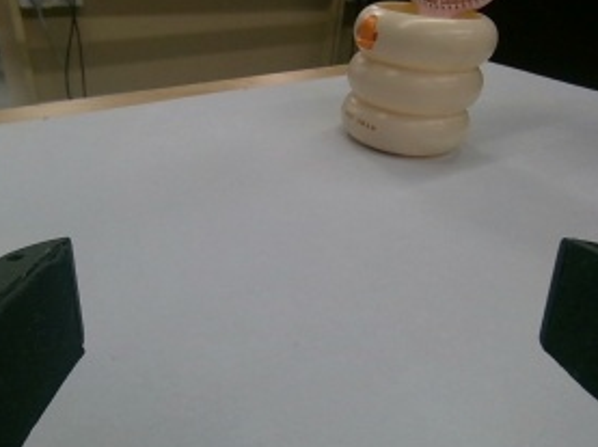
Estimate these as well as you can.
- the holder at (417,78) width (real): 9.8 centimeters
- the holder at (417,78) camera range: 33.1 centimeters
